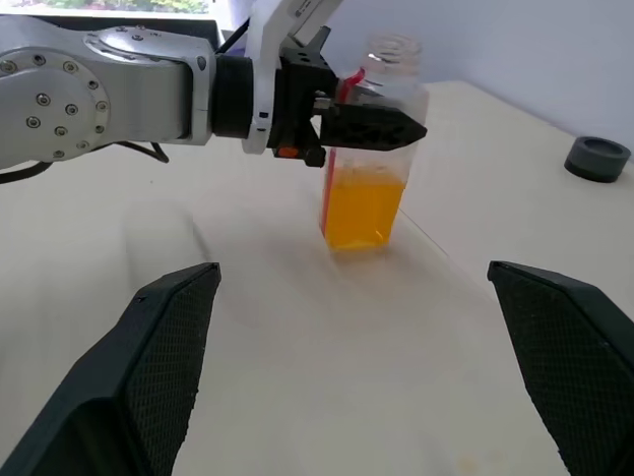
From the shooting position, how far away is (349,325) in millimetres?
283

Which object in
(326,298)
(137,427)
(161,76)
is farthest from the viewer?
(326,298)

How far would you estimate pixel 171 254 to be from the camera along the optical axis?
32.4cm

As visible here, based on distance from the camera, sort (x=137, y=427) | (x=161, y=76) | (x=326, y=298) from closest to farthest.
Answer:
(x=137, y=427), (x=161, y=76), (x=326, y=298)

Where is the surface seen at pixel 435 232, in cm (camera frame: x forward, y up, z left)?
(37.9, 0.5, -11.1)

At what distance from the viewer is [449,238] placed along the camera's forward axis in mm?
372

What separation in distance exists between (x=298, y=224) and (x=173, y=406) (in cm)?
30.3

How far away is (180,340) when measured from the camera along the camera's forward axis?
0.247 ft

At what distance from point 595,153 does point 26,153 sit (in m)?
0.559

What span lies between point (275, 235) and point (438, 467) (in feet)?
0.706

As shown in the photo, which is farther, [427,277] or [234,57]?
[427,277]

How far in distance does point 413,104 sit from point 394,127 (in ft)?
0.059

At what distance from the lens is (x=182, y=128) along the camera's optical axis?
0.754 ft

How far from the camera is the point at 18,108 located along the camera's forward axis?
0.597ft

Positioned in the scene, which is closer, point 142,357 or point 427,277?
point 142,357

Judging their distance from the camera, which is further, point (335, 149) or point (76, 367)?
point (335, 149)

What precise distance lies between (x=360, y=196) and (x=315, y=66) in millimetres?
111

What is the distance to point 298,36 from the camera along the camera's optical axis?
230 millimetres

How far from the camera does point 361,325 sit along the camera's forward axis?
0.934 ft

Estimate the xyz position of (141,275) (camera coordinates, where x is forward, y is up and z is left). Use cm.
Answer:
(30.3, -2.9, 13.4)

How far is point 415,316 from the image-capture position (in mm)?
294

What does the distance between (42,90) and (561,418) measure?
0.230 metres

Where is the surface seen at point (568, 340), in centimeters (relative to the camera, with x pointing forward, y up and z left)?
(7.4, -1.9, -4.6)
